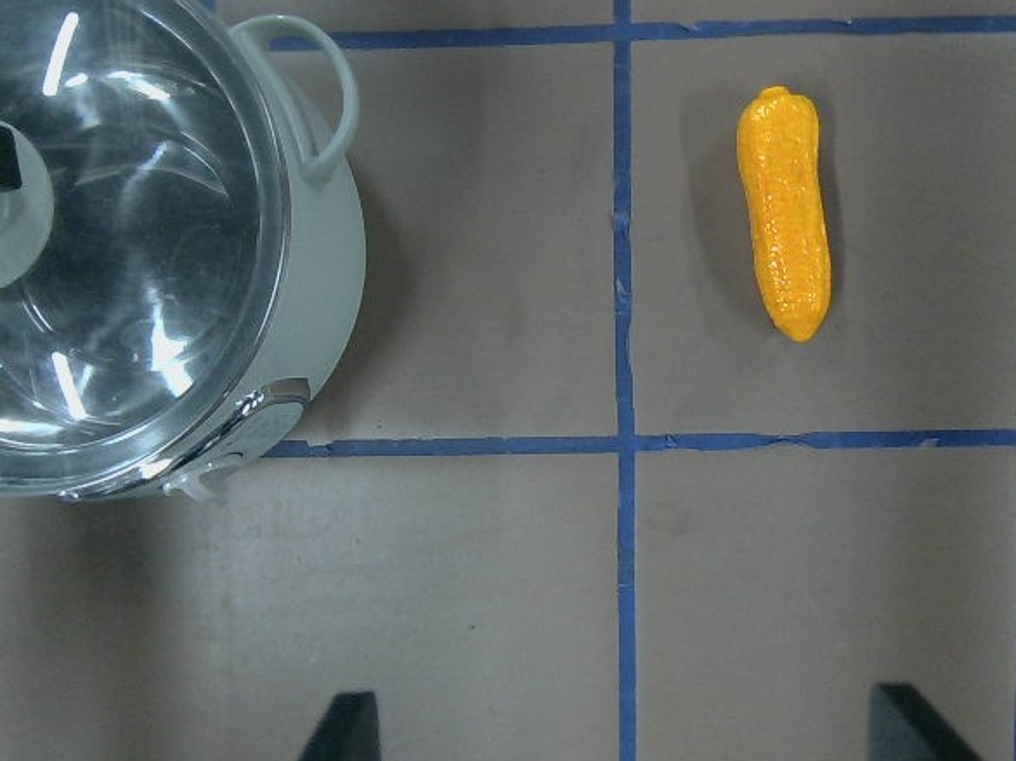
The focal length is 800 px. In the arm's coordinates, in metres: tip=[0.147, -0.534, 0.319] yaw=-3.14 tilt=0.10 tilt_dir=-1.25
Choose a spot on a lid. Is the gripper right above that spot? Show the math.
Lid: at (144, 189)
Where the gripper would land: (598, 515)
Error right in the image ≈ -0.219 m
Error up in the image ≈ 0.172 m
Image right, in the arm's axes = (cos(yaw), sin(yaw)) = (cos(-3.14), sin(-3.14)) = (-1.000, -0.002)
Image up, in the arm's axes = (-sin(yaw), cos(yaw)) = (0.002, -1.000)
Move = error right × image right + error up × image up = -0.219 × (-1.000, -0.002) + 0.172 × (0.002, -1.000) = (0.219, -0.172) m
New position = tip + move = (0.147, -0.534) + (0.219, -0.172) = (0.366, -0.706) m
Distance to move = √(0.219² + (-0.172)²) = 0.278 m
Lined up (within 0.02 m)? 0.278 ≥ 0.02, so no
